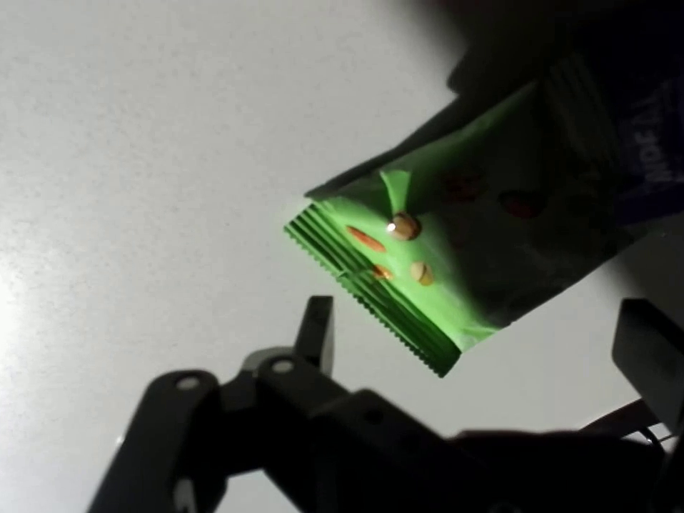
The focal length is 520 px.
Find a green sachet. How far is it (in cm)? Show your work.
Location: (465, 231)
Endpoints: (359, 300), (584, 141)
Span in pixels = sqrt((584 - 359)^2 + (300 - 141)^2) = 276 px
True span: about 9.0 cm
Distance = focal length * true span / span in pixels = 520 * 9.0 / 276 = 17.0 cm
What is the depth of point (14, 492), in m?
0.30
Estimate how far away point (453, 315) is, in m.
0.19
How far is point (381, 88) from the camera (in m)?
0.15
